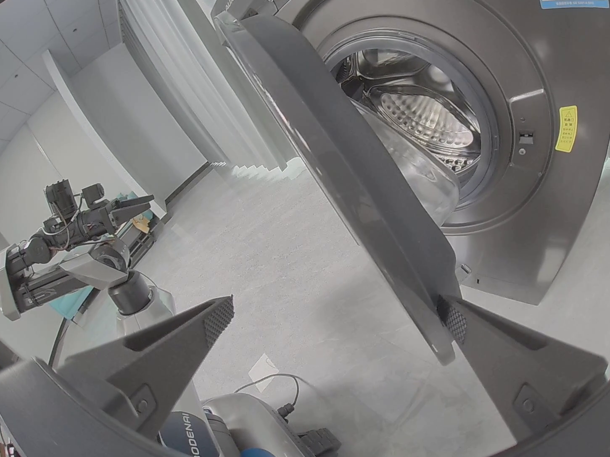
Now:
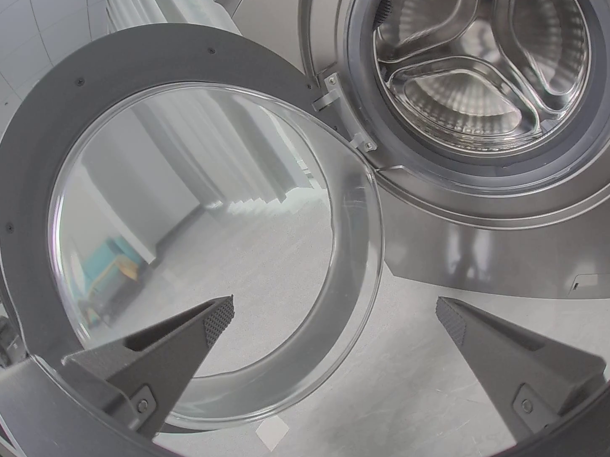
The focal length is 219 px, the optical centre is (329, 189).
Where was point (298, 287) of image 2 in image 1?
[288, 245]
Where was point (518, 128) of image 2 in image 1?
[468, 146]
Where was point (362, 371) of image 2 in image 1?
[324, 311]
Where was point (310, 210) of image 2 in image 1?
[305, 180]
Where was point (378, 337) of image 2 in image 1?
[339, 288]
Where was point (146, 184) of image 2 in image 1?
[155, 144]
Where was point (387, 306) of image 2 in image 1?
[349, 267]
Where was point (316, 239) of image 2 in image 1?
[307, 206]
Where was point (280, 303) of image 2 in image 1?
[274, 257]
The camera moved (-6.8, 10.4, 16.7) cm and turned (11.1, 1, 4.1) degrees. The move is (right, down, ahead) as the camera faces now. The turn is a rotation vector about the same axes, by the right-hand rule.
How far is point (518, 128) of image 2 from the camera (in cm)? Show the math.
In image 1: (468, 146)
Lens distortion: too large to triangulate
Depth ≈ 39.7 cm
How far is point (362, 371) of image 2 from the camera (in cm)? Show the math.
In image 1: (324, 311)
Lens distortion: too large to triangulate
Depth ≈ 40.8 cm
